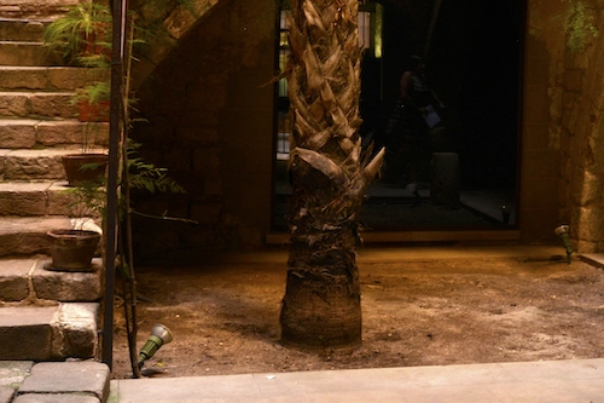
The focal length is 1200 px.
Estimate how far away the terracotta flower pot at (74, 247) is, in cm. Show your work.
Opposite edges: (48, 236), (101, 236)
Physical span ≈ 21.2 cm
Apparent span = 101 - 48 = 53 px
Depth = focal length · physical span / apparent span = 1200 · 21.2 / 53 = 480.0 cm
